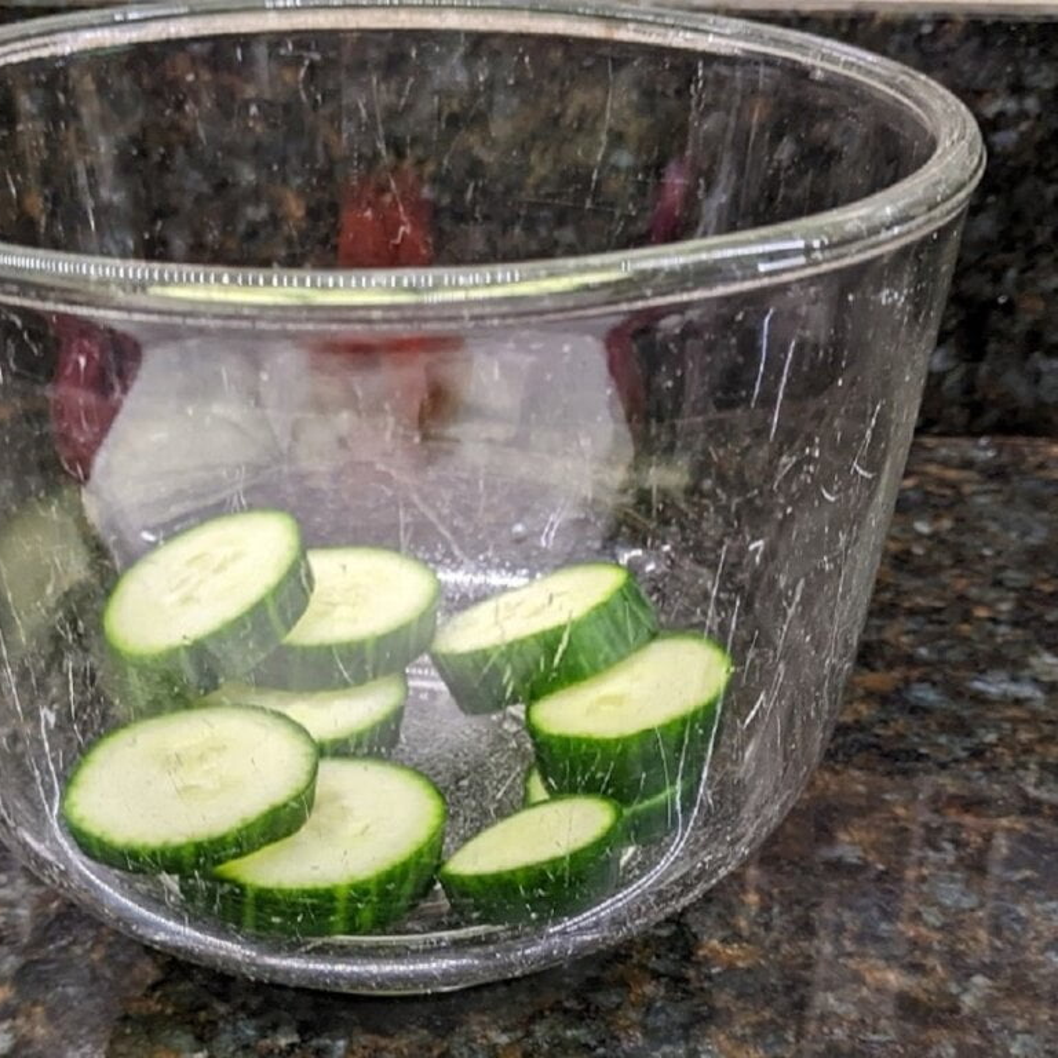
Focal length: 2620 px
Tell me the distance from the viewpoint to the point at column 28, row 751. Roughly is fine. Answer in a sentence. The camera is separated from the point at column 28, row 751 by 0.50 m.
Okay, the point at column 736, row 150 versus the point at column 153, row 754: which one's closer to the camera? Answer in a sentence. Of the two, the point at column 736, row 150 and the point at column 153, row 754, the one nearest the camera is the point at column 153, row 754.
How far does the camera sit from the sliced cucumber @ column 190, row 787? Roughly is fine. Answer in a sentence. In camera coordinates, the sliced cucumber @ column 190, row 787 has a depth of 0.45 m.
